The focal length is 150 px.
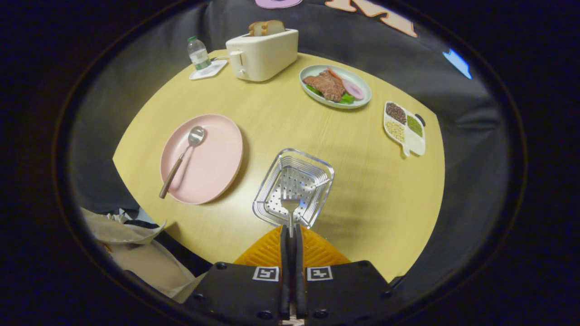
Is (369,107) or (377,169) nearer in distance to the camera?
(377,169)

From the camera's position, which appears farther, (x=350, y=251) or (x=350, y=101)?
(x=350, y=101)

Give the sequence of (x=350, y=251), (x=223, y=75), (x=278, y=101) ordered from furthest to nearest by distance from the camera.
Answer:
(x=223, y=75) → (x=278, y=101) → (x=350, y=251)

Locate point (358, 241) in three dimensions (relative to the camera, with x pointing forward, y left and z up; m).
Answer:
(0.237, -0.127, -0.163)

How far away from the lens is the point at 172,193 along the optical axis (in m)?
0.226

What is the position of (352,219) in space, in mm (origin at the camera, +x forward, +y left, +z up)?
(248, -111, -110)

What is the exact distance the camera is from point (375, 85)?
1.148 feet

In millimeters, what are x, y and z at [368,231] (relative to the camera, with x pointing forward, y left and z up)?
(242, -148, -141)

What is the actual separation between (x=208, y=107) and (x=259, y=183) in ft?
0.884

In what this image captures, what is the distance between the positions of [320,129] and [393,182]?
0.677 feet

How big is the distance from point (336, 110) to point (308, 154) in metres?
0.156

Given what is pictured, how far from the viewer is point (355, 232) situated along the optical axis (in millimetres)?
242

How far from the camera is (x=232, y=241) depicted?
0.237 meters

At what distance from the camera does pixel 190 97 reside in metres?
0.318

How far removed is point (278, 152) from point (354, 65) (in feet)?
1.777

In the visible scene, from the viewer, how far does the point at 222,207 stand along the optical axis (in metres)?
0.252

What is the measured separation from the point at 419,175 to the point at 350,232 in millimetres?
236

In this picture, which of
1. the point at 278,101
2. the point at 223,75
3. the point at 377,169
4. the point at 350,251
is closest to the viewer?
the point at 350,251

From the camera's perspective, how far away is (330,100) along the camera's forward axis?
27.7cm

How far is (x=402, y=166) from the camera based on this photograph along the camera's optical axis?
0.274 meters

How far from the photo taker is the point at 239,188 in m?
0.261

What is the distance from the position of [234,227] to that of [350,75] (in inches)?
20.79

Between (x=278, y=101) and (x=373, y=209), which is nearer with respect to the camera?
(x=373, y=209)
